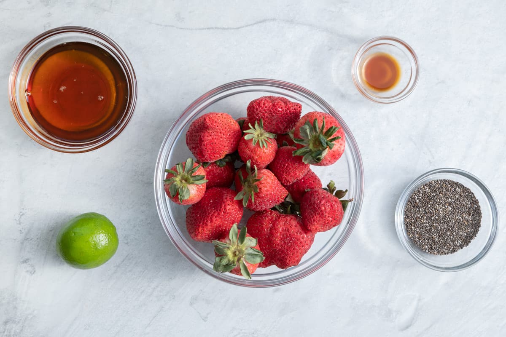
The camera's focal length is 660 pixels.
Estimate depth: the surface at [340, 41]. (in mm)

630 mm

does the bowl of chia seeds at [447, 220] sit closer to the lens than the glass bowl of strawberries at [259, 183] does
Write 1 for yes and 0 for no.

0

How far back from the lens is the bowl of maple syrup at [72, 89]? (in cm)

58.8 cm

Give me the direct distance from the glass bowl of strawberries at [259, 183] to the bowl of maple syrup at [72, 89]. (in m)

0.194 m

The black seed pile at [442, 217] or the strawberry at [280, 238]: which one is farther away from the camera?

The black seed pile

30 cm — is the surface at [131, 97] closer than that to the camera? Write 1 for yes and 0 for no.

0

